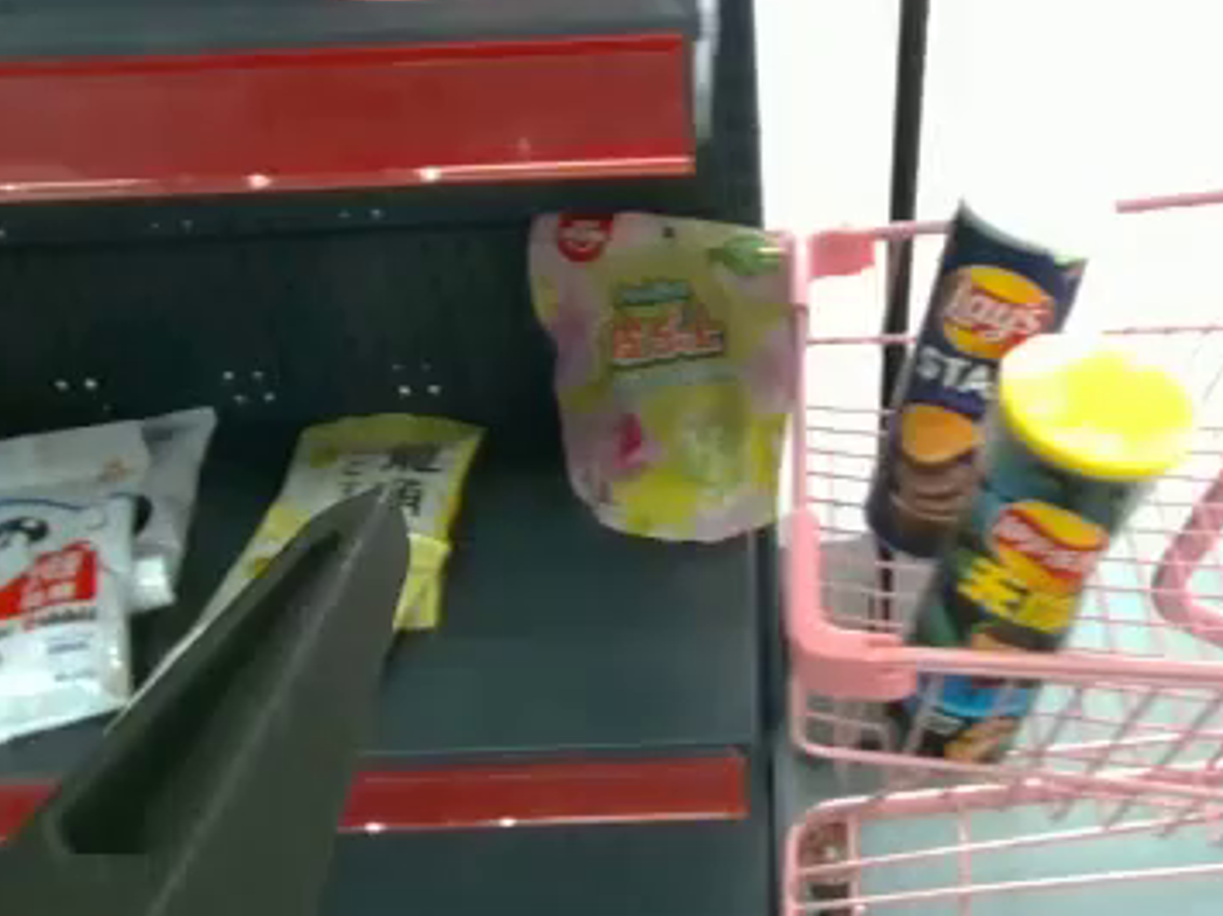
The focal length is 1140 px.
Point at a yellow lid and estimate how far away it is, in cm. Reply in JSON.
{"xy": [1100, 411], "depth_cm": 39.0}
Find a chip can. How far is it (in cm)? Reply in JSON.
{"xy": [1007, 284], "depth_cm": 49.1}
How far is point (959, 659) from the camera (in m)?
0.43
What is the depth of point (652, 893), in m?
1.02
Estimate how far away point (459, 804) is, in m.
0.67
